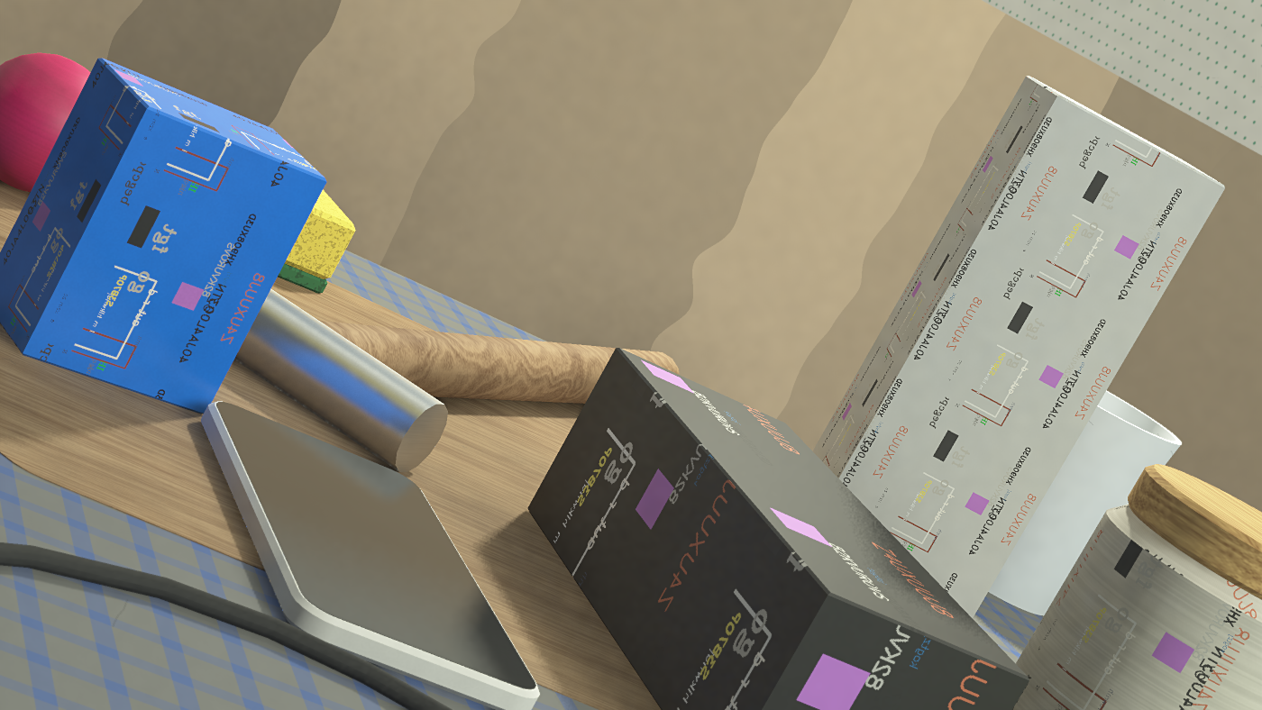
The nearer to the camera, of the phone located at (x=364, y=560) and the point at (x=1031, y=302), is the phone located at (x=364, y=560).
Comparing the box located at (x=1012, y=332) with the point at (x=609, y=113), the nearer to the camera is the box located at (x=1012, y=332).
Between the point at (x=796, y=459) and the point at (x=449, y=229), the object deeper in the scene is the point at (x=449, y=229).
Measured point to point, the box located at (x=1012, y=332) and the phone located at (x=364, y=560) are 0.328 meters apart.
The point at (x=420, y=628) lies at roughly 0.734 meters from the camera.
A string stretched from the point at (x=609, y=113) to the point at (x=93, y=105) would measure 0.666 meters.
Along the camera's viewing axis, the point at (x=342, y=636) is 0.708 meters out.
